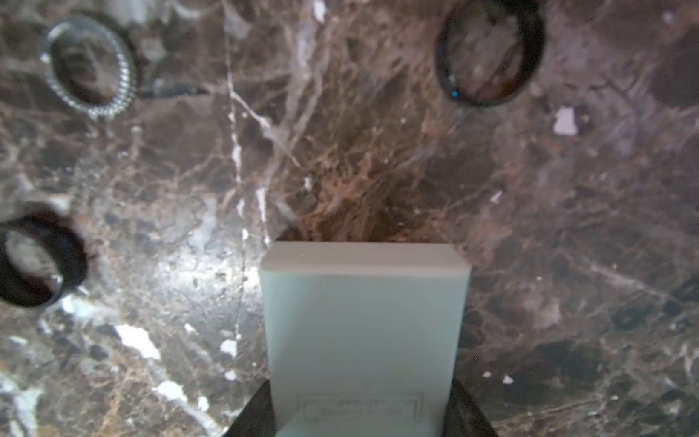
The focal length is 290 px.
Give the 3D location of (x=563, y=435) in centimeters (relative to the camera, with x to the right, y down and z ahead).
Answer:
(8.3, 7.8, 10.5)

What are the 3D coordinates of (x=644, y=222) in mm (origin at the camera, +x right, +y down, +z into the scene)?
(87, 1, 82)

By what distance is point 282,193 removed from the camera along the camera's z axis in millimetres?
80

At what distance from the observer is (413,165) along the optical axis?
78 millimetres

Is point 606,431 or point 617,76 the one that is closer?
point 617,76

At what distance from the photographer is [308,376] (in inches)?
2.94

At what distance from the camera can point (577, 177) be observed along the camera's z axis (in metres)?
0.08

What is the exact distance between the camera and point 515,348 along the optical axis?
0.09 m

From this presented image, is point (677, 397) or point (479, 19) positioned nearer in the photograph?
point (479, 19)

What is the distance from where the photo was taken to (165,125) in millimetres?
75

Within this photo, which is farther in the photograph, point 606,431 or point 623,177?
point 606,431

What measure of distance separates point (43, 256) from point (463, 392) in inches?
5.05

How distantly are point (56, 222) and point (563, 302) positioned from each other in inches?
5.97

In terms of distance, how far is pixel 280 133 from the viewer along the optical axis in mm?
75

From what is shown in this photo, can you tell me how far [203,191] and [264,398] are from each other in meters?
0.06

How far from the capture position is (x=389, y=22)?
6.9 centimetres

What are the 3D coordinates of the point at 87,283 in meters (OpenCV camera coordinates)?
(-0.078, 0.018, 0.086)

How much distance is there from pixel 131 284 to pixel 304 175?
0.06 meters

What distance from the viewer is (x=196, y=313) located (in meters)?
0.09

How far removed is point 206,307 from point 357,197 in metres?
0.06

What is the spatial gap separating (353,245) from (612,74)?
7.7 cm
